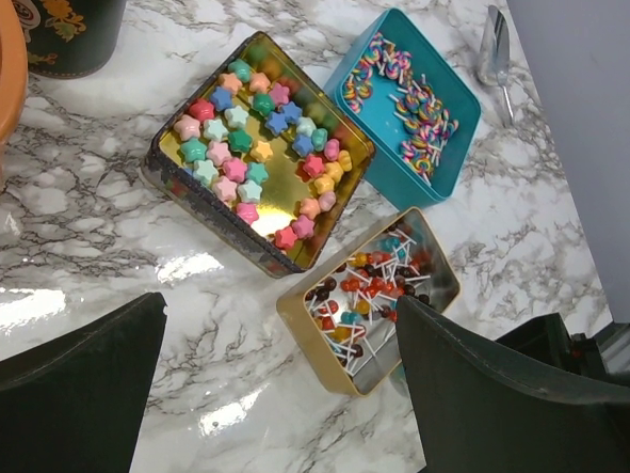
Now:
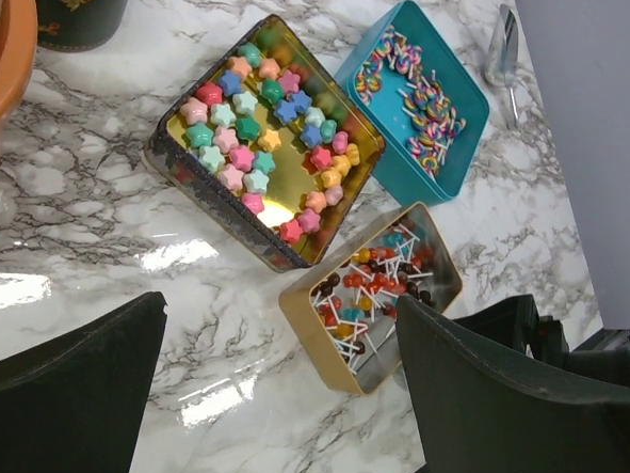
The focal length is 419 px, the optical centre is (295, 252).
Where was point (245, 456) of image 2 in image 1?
[248, 457]
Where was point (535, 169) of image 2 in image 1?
[534, 165]
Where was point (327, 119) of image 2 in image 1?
[318, 127]
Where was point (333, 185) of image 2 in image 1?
[326, 191]
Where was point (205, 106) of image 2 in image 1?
[197, 122]
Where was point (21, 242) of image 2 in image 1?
[28, 259]
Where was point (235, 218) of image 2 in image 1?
[229, 227]
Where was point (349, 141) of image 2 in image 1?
[340, 148]
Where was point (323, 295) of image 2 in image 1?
[319, 299]
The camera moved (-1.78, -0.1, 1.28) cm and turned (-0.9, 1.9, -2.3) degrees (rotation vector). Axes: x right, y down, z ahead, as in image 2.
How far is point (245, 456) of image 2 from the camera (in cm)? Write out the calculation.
Match in image 1: (248, 457)
Lens distortion: small
Corrected for the turn = (248, 457) rotated by (0.9, -1.9, 2.3) degrees = (226, 448)
Disparity in x = 226 - 245 = -19 px
Pixels from centre = 226 - 295 = -69 px
Depth = (focal length * move right - pixels from centre * move ahead) / disparity = (419 * (-1.78) - (-69) * 1.28) / (-19) = (-745.82 - (-88.32)) / (-19) = -657.5 / (-19) = 34.6 cm
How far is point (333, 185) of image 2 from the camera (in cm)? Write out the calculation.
Match in image 1: (326, 191)
Lens distortion: small
Corrected for the turn = (326, 191) rotated by (0.9, -1.9, 2.3) degrees = (315, 185)
Disparity in x = 315 - 333 = -18 px
Pixels from centre = 315 - 295 = 20 px
Depth = (focal length * move right - pixels from centre * move ahead) / disparity = (419 * (-1.78) - 20 * 1.28) / (-18) = (-745.82 - 25.6) / (-18) = -771.42 / (-18) = 42.9 cm
